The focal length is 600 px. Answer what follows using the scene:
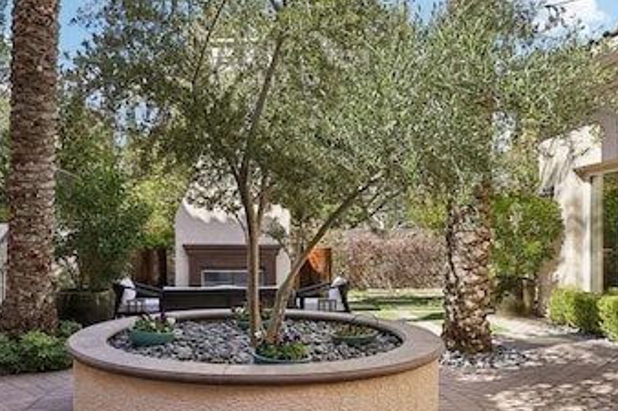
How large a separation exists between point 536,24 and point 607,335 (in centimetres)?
583

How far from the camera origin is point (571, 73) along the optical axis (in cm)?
690

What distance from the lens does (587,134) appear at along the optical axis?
11.9 meters

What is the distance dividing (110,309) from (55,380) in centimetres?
412

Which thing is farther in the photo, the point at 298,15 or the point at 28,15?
the point at 28,15

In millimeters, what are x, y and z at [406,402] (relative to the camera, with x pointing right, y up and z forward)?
(825, -1696, 5120)

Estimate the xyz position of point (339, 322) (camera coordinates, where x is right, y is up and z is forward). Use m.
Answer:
(0.39, -1.58, 8.01)

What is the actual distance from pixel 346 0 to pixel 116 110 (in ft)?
8.18

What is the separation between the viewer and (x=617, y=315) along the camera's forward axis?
34.5 feet

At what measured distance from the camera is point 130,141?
635cm

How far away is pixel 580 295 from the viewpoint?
38.6 ft

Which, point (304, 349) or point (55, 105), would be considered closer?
point (304, 349)

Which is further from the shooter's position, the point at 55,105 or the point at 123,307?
the point at 123,307

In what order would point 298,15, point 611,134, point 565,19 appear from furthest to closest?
point 611,134
point 565,19
point 298,15

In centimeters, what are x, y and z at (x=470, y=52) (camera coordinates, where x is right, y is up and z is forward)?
(145, 139, 569)

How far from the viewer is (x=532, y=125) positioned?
23.3 feet

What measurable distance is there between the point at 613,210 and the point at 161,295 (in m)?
8.77

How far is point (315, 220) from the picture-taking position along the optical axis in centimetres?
766

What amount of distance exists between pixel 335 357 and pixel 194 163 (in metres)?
2.53

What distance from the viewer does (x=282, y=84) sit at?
6.17 meters

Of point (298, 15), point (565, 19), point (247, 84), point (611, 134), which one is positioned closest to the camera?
point (298, 15)

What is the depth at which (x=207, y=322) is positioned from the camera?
26.8 ft

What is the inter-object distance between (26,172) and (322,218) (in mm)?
4357
